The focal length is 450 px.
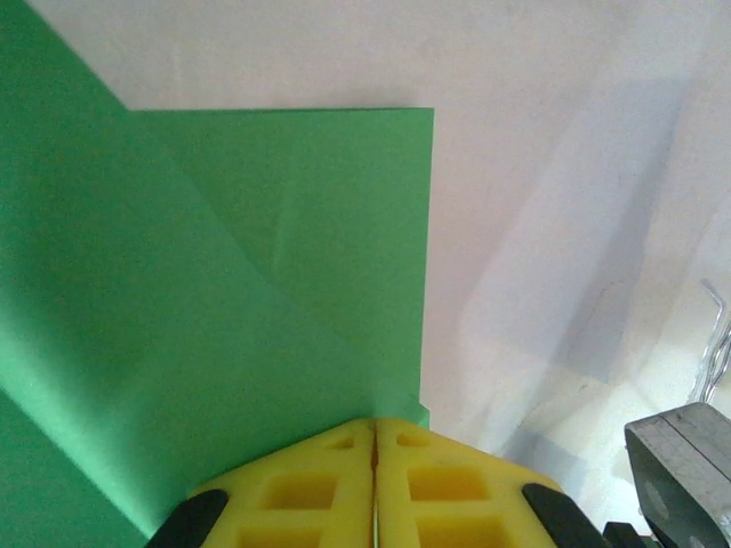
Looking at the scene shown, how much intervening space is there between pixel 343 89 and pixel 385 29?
1.3 cm

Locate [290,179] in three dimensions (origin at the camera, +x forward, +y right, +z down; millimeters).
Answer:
(64, -11, -13)

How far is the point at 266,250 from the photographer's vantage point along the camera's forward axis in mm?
65

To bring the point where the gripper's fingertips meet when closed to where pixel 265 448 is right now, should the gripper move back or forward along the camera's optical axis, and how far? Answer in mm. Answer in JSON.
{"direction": "back", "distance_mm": 20}

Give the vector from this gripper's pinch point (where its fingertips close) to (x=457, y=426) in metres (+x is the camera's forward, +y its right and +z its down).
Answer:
(0.025, 0.023, 0.006)

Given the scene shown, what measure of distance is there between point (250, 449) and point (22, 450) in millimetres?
31

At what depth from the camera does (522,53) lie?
0.320ft

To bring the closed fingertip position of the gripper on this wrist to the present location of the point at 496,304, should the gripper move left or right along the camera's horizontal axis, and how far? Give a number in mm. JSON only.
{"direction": "right", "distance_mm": 32}

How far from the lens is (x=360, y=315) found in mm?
81

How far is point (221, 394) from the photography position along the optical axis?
66mm

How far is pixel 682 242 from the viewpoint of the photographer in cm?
23.2

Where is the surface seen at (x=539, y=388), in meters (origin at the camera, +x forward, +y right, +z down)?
(0.150, 0.058, 0.039)

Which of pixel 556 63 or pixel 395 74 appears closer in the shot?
pixel 395 74

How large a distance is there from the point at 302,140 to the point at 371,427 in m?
0.05

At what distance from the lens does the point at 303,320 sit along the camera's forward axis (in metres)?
0.07

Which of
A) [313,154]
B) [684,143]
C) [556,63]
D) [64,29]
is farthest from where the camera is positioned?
[684,143]

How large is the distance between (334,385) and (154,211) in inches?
1.71

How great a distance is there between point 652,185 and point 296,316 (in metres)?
0.17

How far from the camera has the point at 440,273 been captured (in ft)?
0.32

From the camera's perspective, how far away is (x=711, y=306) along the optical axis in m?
0.34

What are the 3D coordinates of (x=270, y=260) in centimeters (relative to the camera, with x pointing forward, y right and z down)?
(6.6, -1.4, -0.2)

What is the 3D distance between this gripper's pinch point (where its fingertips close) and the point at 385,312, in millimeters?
29

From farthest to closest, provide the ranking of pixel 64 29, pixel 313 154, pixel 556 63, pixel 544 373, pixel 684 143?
pixel 684 143, pixel 544 373, pixel 556 63, pixel 313 154, pixel 64 29

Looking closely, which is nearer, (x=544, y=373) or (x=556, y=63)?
(x=556, y=63)

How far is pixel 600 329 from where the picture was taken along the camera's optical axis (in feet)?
0.58

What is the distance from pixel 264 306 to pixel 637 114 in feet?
0.48

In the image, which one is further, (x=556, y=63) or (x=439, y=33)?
(x=556, y=63)
